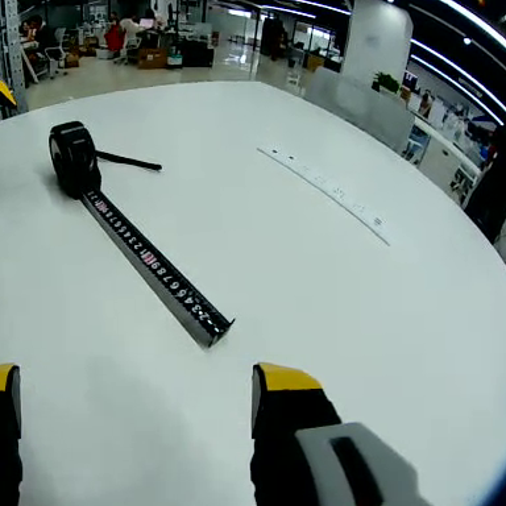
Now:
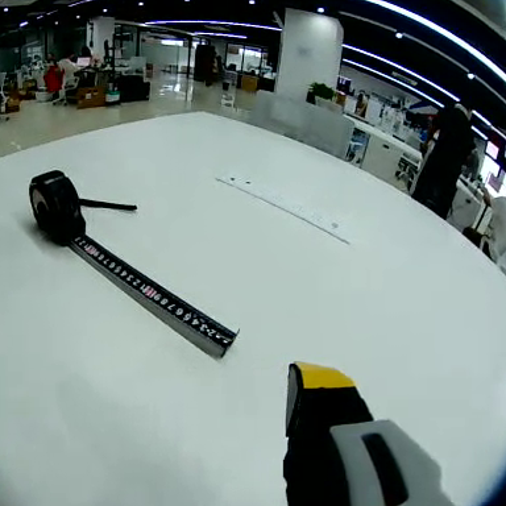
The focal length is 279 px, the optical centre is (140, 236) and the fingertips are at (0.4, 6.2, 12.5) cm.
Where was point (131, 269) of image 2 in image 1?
[135, 231]
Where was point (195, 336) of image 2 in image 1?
[185, 317]
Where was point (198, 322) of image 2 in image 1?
[192, 301]
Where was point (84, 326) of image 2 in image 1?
[74, 284]
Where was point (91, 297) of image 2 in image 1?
[91, 256]
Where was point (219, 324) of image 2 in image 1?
[214, 308]
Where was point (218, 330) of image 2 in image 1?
[211, 314]
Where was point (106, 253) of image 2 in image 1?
[114, 211]
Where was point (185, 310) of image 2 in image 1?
[181, 285]
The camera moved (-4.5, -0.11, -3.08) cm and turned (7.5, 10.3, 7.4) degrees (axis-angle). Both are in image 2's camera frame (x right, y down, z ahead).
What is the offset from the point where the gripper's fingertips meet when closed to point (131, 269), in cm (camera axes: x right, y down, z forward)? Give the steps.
Same point in image 1: (135, 231)
Lens distortion: small
Without the rotation = (135, 231) rotated by (-7.5, -10.3, -7.4) degrees = (86, 272)
Parallax in x = 86 − 131 = -45 px
Pixels from centre = 86 − 140 = -54 px
Depth = (focal length × move right − pixels from centre × move ahead) ÷ parallax = (279 × (-4.5) − (-54) × (-3.08)) ÷ (-45) = (-1255.5 − 166.32) ÷ (-45) = -1421.82 ÷ (-45) = 31.6 cm
Right of the camera = (x − centre x) × depth ÷ focal length = (131 − 140) × 31.6 ÷ 279 = -1.0 cm
Down from the camera = (y − centre y) × depth ÷ focal length = (269 − 236) × 31.6 ÷ 279 = 3.7 cm
Offset = (right, down, depth) − fingertips = (-1.0, 3.7, 31.6) − (0.4, 6.2, 12.5) = (-1.4, -2.5, 19.1) cm
Between the fingers? no
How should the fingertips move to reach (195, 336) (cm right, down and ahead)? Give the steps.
Same point in image 1: (185, 317)
Lens distortion: small
Without the rotation = (185, 317) rotated by (-7.5, -10.3, -7.4) degrees = (148, 353)
Parallax in x = 148 − 195 = -47 px
Pixels from centre = 148 − 140 = 8 px
Depth = (focal length × move right − pixels from centre × move ahead) ÷ parallax = (279 × (-4.5) − 8 × (-3.08)) ÷ (-47) = (-1255.5 − (-24.64)) ÷ (-47) = -1230.86 ÷ (-47) = 26.2 cm
Right of the camera ≈ 5.5 cm
Down from the camera ≈ 10.0 cm
Offset = (right, down, depth) − fingertips = (5.5, 10.0, 26.2) − (0.4, 6.2, 12.5) = (5.1, 3.8, 13.7) cm
Between the fingers? no
